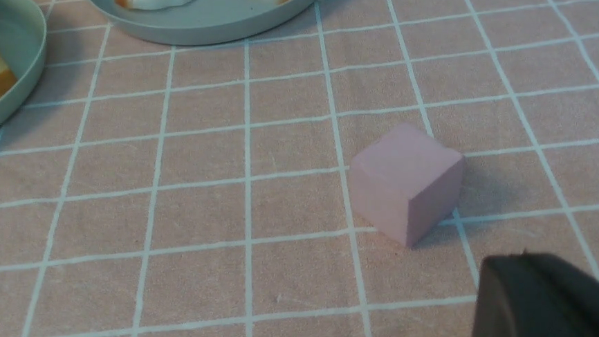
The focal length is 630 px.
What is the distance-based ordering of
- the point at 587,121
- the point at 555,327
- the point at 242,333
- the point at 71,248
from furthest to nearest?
the point at 587,121 → the point at 71,248 → the point at 242,333 → the point at 555,327

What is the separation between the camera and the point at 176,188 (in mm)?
322

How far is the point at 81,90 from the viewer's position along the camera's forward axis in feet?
1.272

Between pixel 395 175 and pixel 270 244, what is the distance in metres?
0.068

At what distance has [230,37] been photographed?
15.91 inches

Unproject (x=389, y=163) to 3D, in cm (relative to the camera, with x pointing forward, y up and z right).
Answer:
(27.0, 0.2, 3.9)

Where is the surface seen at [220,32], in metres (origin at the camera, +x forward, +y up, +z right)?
(0.399, 0.087, -0.050)

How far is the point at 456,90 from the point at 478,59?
33 millimetres

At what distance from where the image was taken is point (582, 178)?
303 mm

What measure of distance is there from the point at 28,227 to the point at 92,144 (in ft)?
0.200

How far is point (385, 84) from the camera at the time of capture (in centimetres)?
36.4

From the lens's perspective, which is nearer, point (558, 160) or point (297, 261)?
point (297, 261)

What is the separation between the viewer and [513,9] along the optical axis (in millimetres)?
402

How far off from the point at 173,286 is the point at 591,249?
0.182 m

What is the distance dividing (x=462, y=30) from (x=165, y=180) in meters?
0.205

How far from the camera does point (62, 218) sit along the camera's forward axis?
0.314m

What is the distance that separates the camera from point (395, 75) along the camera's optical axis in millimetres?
369

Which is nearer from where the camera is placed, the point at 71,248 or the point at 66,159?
the point at 71,248

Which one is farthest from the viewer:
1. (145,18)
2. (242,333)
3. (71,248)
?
(145,18)

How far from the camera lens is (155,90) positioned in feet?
1.246

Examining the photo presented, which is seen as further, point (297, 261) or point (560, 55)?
point (560, 55)

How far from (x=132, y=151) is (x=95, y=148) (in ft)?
0.075

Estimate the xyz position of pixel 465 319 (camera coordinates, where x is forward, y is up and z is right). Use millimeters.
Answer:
(258, -61, 66)
